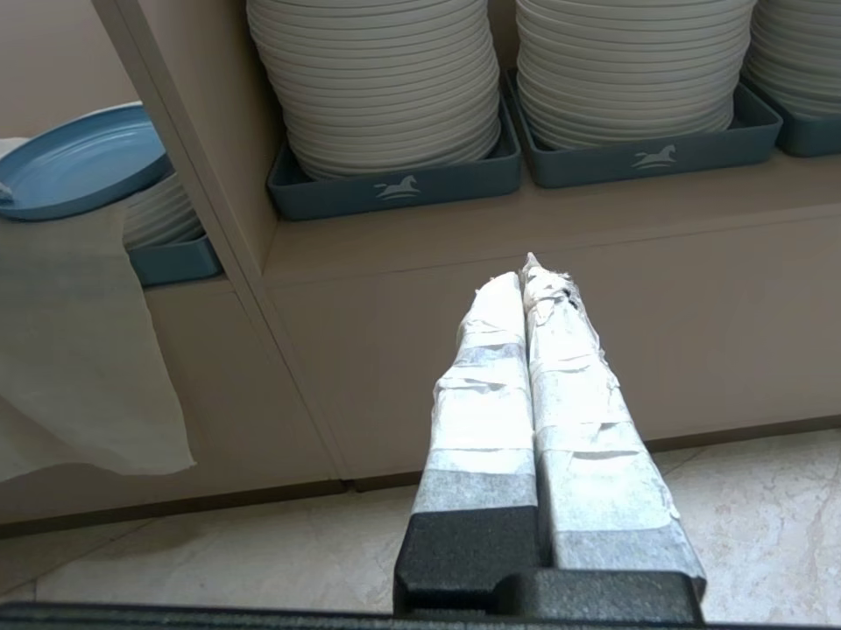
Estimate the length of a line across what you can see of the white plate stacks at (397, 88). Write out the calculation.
Actual size ~ 21.9 cm
Edges: (273, 88), (498, 88)
Size in pixels = 498 - 273 = 225 px
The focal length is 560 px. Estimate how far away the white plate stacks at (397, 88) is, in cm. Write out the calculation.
Depth = focal length * actual size / size in pixels = 560 * 21.9 / 225 = 54.5 cm
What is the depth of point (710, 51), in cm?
51.6
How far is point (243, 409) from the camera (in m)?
0.64
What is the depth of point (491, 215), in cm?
55.8
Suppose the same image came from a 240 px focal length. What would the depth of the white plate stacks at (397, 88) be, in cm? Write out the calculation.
Depth = focal length * actual size / size in pixels = 240 * 21.9 / 225 = 23.4 cm
